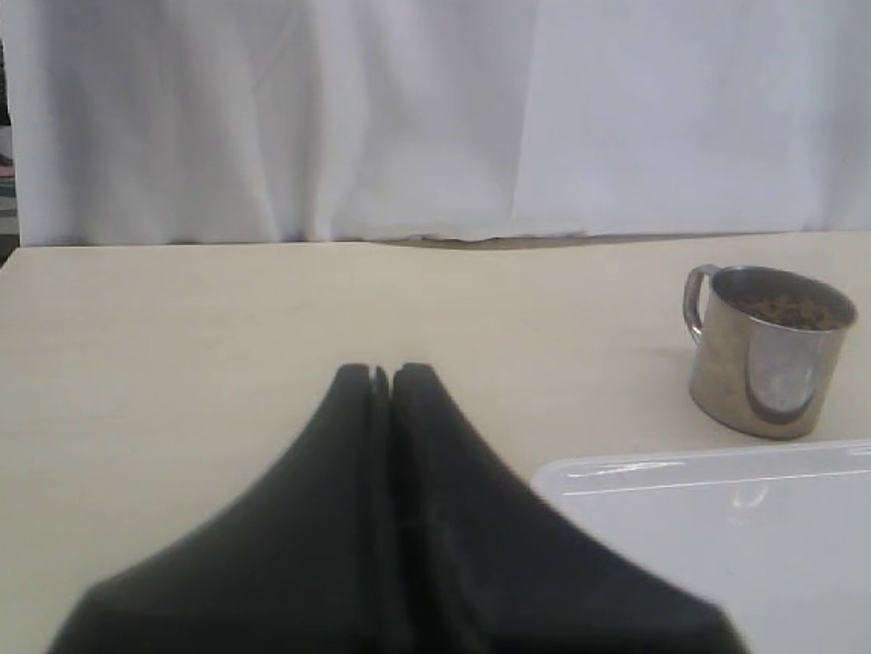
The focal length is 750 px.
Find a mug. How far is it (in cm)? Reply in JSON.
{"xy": [770, 333], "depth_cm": 43.5}
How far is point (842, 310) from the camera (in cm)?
45.8
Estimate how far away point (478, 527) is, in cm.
7.1
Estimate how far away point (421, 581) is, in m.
0.06
